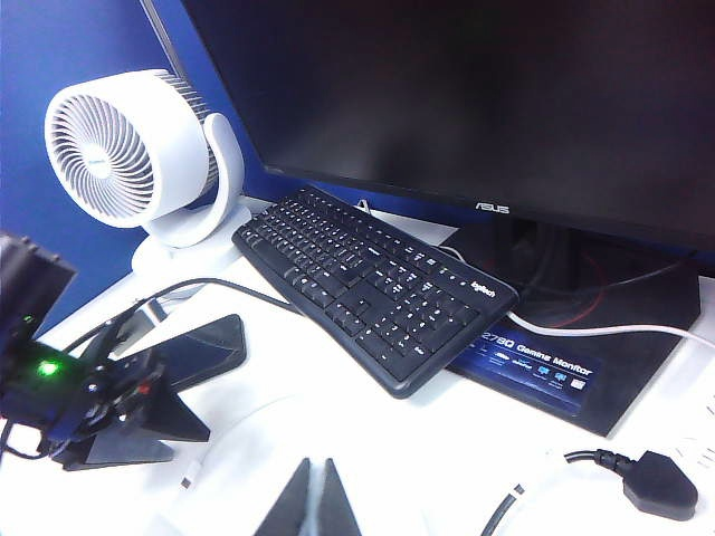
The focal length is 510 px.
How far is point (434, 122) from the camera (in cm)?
38.4
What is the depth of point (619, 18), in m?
0.259
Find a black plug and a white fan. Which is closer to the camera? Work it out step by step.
Black plug: pixel (658, 482), depth ≈ 31.0 cm
White fan: pixel (146, 152), depth ≈ 66.2 cm
Depths: 31.0 < 66.2
Closer to the camera: black plug
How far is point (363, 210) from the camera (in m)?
0.724
